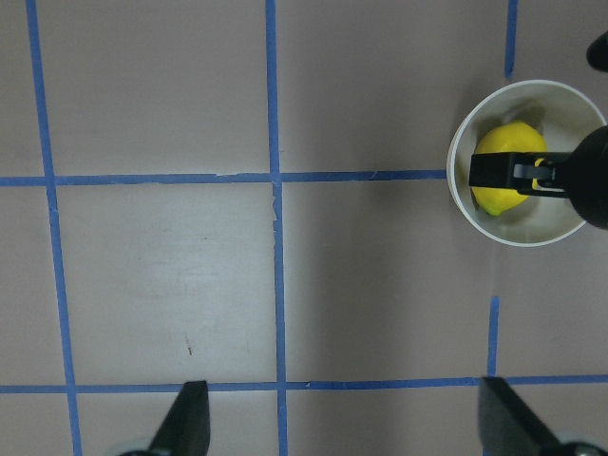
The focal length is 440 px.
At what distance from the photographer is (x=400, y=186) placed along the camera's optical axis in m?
0.470

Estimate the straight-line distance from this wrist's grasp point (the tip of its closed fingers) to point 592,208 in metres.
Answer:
0.211

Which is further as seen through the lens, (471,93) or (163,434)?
(471,93)

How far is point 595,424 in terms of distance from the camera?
1.703 ft

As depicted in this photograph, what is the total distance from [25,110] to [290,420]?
44.3 centimetres

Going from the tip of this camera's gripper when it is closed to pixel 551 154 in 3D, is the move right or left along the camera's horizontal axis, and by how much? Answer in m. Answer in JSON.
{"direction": "right", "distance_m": 0.156}

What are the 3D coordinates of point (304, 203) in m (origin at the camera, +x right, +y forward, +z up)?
(-0.002, 0.472, 0.028)

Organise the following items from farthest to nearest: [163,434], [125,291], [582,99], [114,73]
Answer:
[125,291], [114,73], [582,99], [163,434]

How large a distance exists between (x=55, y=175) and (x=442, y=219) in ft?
1.359

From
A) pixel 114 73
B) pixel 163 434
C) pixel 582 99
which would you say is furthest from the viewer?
pixel 114 73

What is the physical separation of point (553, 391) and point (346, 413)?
24.3 cm

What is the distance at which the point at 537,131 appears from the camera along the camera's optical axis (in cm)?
42.5

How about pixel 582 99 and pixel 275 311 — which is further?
pixel 275 311

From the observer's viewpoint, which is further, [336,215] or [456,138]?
[336,215]

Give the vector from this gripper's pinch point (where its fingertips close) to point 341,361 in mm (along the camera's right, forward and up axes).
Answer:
(27, 342, -93)

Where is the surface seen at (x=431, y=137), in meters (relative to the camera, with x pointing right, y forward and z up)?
(0.131, 0.462, 0.097)

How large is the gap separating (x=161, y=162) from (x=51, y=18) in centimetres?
17.6

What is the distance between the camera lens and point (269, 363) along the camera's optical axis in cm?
50.2

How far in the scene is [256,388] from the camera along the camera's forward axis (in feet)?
1.662

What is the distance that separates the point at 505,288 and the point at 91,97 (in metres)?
0.488

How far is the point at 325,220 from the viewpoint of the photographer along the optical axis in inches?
18.70

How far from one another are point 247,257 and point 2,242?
0.870ft

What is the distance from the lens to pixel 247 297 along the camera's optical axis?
1.604 ft

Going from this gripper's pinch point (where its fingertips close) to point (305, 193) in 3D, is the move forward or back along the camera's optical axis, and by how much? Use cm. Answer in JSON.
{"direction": "forward", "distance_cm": 31.0}

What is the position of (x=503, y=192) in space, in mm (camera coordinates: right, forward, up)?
(185, 412, 35)

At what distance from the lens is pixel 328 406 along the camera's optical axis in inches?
20.13

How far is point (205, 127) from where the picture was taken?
45.8 centimetres
